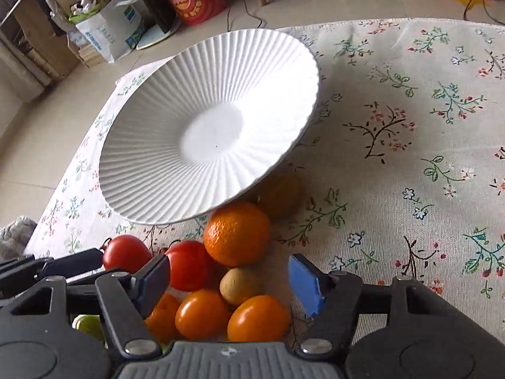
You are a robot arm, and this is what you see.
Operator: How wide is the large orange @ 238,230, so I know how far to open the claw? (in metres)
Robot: 0.039 m
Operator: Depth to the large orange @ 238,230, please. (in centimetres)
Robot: 16.7 cm
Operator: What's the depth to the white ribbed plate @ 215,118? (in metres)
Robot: 0.270 m
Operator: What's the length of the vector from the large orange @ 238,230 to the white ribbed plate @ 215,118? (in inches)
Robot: 5.4 in
